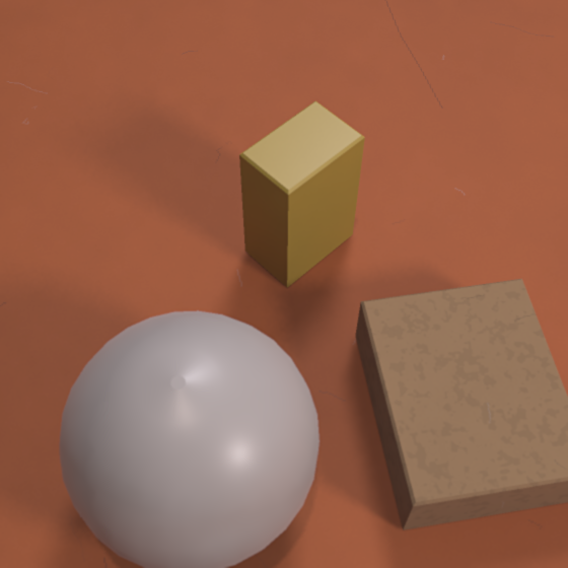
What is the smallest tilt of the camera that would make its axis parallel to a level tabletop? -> 57°.
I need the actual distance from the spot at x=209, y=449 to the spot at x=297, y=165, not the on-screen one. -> 10 cm.
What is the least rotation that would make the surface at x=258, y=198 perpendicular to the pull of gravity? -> 90°.
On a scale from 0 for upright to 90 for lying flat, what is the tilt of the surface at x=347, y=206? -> 0°.
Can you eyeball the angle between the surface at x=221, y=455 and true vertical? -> 54°.
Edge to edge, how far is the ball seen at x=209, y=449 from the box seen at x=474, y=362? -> 2 cm.
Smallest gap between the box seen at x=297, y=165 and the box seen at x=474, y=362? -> 3 cm.
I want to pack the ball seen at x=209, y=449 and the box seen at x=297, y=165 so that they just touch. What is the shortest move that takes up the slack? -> 4 cm.
